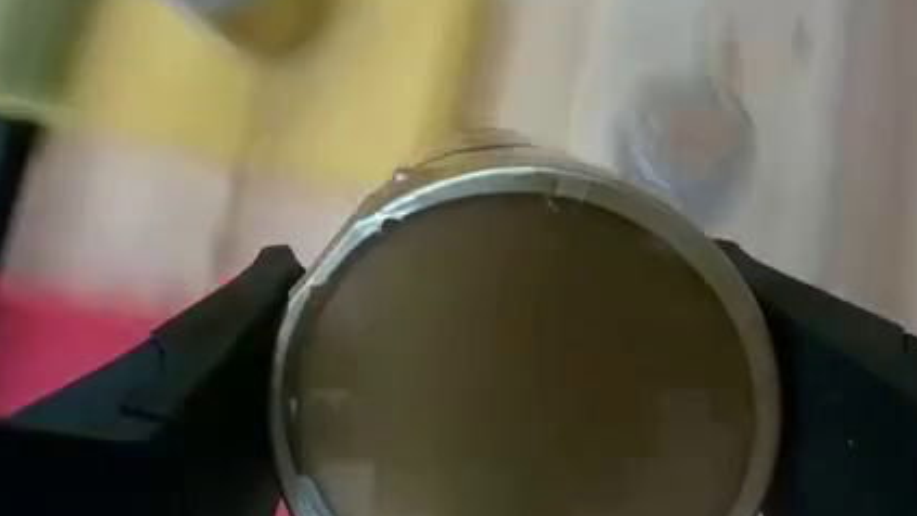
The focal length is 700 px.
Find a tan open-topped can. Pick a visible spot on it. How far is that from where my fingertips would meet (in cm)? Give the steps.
Where the fingertips would meet: pixel (498, 284), depth ≈ 11.0 cm
Tan open-topped can: pixel (525, 380), depth ≈ 8.0 cm
Forward = object depth - fingertip depth = 8.0 - 11.0 = -3.0 cm
Right of the fingertips ≈ 0.0 cm
Down from the fingertips ≈ 0.6 cm
Straight-line distance = sqrt(forward^2 + right^2 + down^2) = sqrt((-3.0)^2 + 0.0^2 + 0.6^2) = 3.1 cm
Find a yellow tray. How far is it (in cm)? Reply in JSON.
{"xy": [63, 48], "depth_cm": 30.7}
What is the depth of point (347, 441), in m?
0.080
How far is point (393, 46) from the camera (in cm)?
29.5
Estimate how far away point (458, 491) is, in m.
0.080
